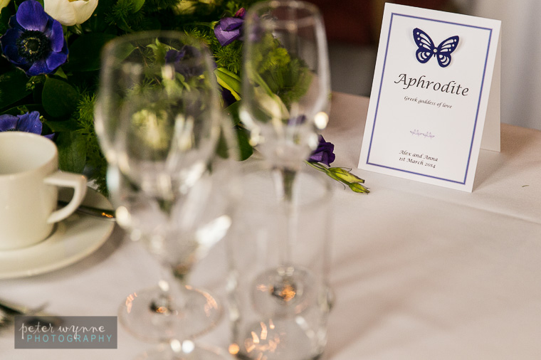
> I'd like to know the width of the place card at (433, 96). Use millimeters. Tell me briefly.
Just about 104 millimeters.
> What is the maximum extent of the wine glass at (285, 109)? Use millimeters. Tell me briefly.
About 196 millimeters.
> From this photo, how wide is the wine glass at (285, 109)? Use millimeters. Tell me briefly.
Around 57 millimeters across.
